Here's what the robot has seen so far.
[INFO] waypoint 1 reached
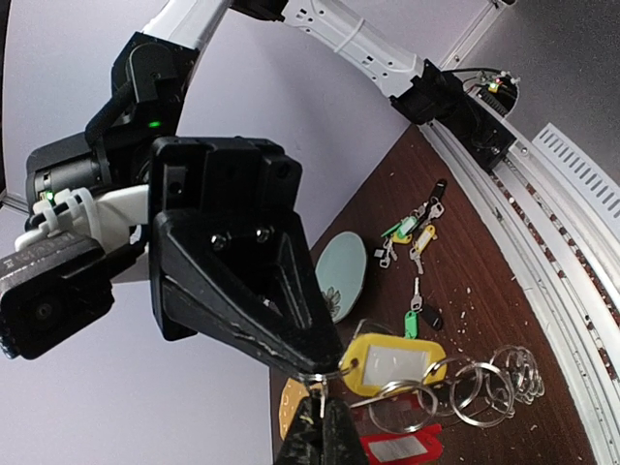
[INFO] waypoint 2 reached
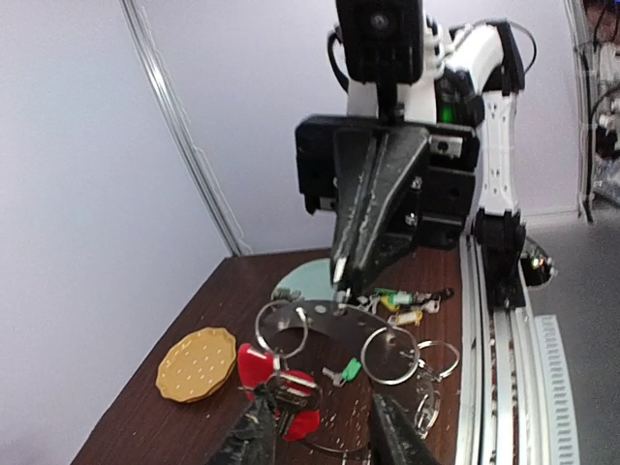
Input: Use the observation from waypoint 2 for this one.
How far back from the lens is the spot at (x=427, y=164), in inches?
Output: ~5.8 in.
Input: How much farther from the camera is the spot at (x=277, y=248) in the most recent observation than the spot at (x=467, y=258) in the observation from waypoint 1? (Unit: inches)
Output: 23.4 in.
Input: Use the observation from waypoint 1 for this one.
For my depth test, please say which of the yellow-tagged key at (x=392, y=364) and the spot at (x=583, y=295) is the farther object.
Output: The spot at (x=583, y=295).
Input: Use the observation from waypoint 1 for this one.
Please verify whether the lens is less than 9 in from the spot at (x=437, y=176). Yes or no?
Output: No.
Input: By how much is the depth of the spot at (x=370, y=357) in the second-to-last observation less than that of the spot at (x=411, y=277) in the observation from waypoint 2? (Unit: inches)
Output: 21.9 in.
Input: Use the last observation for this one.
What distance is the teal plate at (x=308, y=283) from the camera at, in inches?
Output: ~29.1 in.
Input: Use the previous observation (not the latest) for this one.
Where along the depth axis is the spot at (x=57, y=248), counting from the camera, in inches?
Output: ~3.6 in.
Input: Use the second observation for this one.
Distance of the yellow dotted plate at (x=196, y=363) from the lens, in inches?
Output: ~24.3 in.
